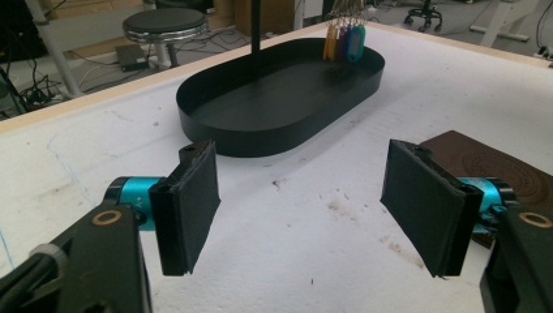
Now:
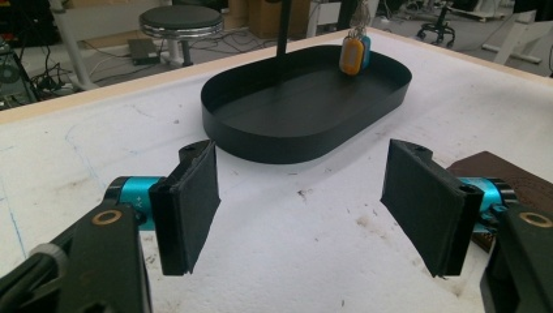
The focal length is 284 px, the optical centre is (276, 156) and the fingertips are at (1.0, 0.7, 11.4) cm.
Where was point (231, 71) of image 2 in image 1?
[207, 70]
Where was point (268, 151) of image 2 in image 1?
[243, 146]
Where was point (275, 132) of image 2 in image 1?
[252, 127]
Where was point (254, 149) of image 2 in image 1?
[231, 144]
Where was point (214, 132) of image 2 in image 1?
[191, 131]
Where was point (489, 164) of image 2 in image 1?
[456, 143]
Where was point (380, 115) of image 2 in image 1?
[355, 103]
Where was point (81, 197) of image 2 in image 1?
[64, 202]
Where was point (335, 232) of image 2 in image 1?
[307, 217]
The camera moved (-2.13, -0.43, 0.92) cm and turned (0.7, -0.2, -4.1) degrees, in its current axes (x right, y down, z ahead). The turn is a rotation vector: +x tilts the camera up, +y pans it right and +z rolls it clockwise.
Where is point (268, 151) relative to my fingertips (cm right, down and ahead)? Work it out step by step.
In image 1: (243, 146)
Lens distortion: small
With the camera's turn undone = (243, 146) rotated by (-0.7, 0.2, 4.1) degrees = (245, 147)
Parallax in x = 245 - 268 = -23 px
Pixels from centre = 245 - 276 = -31 px
Depth = (focal length × move right - pixels from centre × move ahead) / parallax = (284 × (-2.13) - (-31) × 0.92) / (-23) = (-604.92 - (-28.52)) / (-23) = -576.4 / (-23) = 25.1 cm
Right of the camera = (x - centre x) × depth / focal length = (268 - 276) × 25.1 / 284 = -0.7 cm
Down from the camera = (y - centre y) × depth / focal length = (151 - 156) × 25.1 / 284 = -0.4 cm
From the fingertips = (right, down, depth) - fingertips = (-0.7, -0.4, 25.1) - (1.0, 0.7, 11.4) = (-1.7, -1.1, 13.7) cm
Is that point where the fingertips would close? no
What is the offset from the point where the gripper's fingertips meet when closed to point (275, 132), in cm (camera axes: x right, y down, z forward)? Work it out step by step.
In image 1: (252, 127)
Lens distortion: small
With the camera's turn undone = (252, 127) rotated by (-0.7, 0.2, 4.1) degrees = (255, 129)
Parallax in x = 255 - 275 = -20 px
Pixels from centre = 255 - 276 = -21 px
Depth = (focal length × move right - pixels from centre × move ahead) / parallax = (284 × (-2.13) - (-21) × 0.92) / (-20) = (-604.92 - (-19.32)) / (-20) = -585.6 / (-20) = 29.3 cm
Right of the camera = (x - centre x) × depth / focal length = (275 - 276) × 29.3 / 284 = -0.1 cm
Down from the camera = (y - centre y) × depth / focal length = (132 - 156) × 29.3 / 284 = -2.5 cm
From the fingertips = (right, down, depth) - fingertips = (-0.1, -2.5, 29.3) - (1.0, 0.7, 11.4) = (-1.1, -3.2, 17.9) cm
Is that point where the fingertips would close? no
